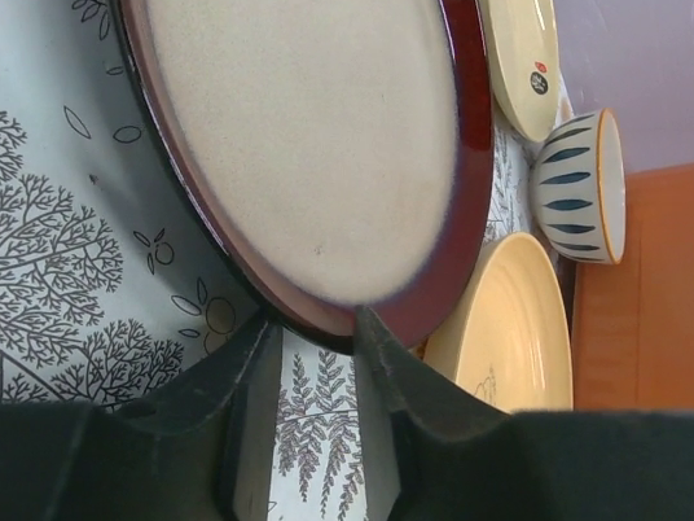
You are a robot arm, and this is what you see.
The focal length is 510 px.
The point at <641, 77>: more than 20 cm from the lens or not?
Yes.
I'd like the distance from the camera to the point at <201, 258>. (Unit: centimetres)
13.3 cm.
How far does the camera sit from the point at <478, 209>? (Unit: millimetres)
237 mm.
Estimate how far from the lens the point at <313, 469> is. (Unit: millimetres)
169 mm.
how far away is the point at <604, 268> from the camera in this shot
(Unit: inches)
16.5 in.
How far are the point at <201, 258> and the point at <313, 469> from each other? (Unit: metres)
0.084 m.
